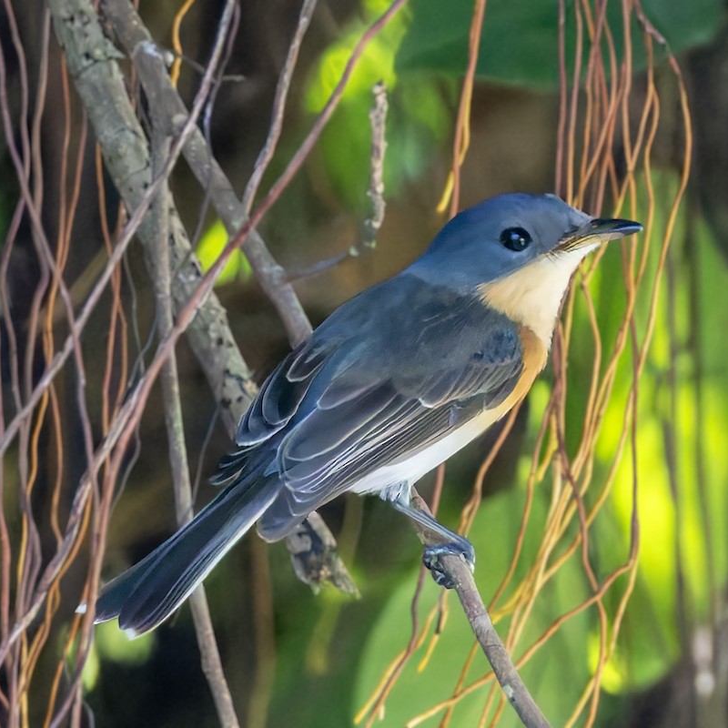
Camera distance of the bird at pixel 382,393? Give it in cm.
Estimated at 32.9 cm.
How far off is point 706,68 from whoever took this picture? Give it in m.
0.373 m, roughly.
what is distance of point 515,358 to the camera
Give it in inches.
The camera is 13.3 in from point 515,358.
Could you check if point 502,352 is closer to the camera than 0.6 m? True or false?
true
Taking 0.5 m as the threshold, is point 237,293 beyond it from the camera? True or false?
false
